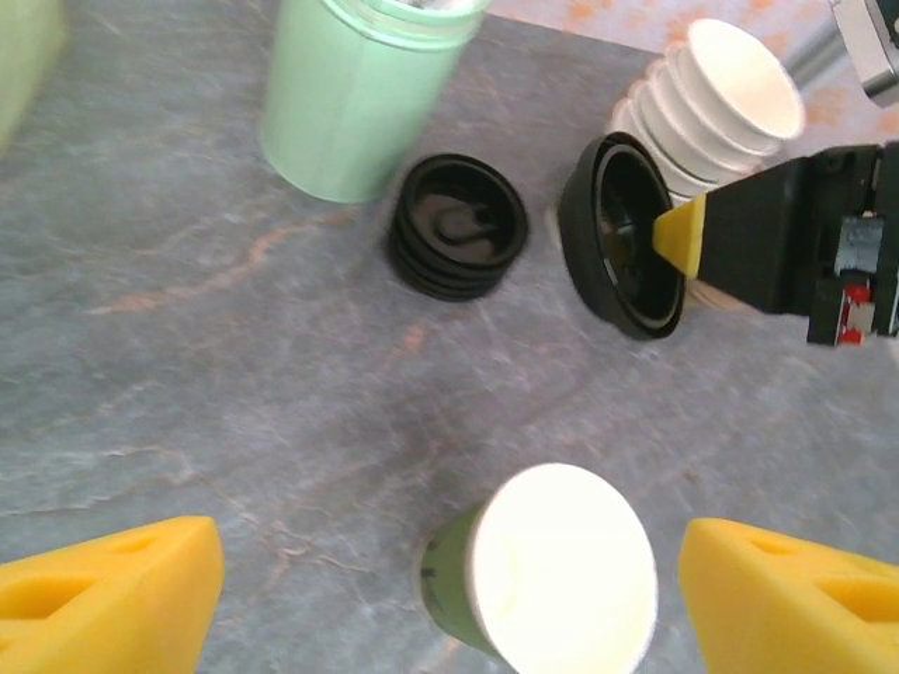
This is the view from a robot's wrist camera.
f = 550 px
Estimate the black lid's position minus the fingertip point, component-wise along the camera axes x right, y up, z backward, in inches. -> (3.4, 3.4, -6.7)
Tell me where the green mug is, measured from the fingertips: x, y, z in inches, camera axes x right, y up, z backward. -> (-1.9, 6.7, -8.2)
